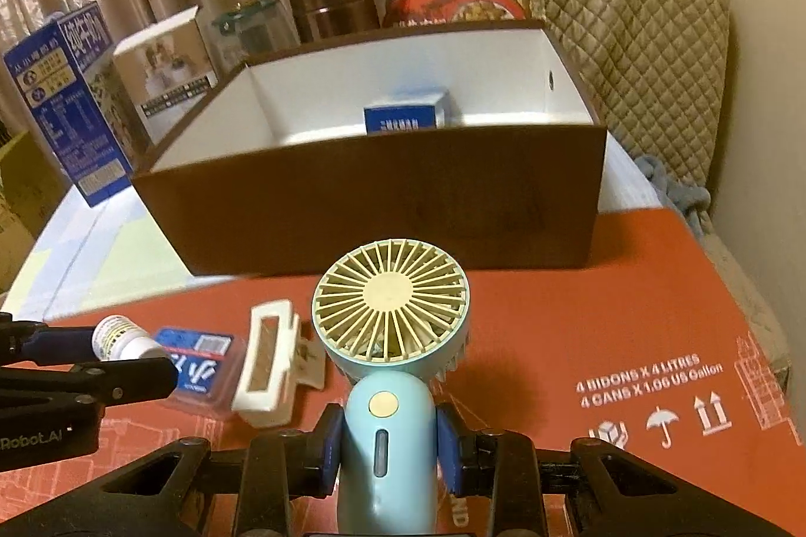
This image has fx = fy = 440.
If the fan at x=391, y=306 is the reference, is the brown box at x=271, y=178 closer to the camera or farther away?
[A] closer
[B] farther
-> [B] farther
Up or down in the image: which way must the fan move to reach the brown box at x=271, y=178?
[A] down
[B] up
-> [B] up
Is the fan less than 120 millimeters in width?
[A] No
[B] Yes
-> [B] Yes
